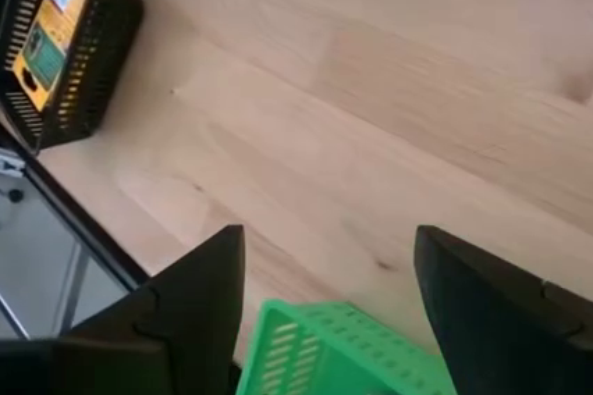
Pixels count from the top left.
### Toward which side of the frame must the tray near 59,39 be moved to get to the green bin near 329,365? Say left or right.
right

### Take the tray near 59,39 as the reference point: in the frame, is the green bin near 329,365 up or down from it?
down

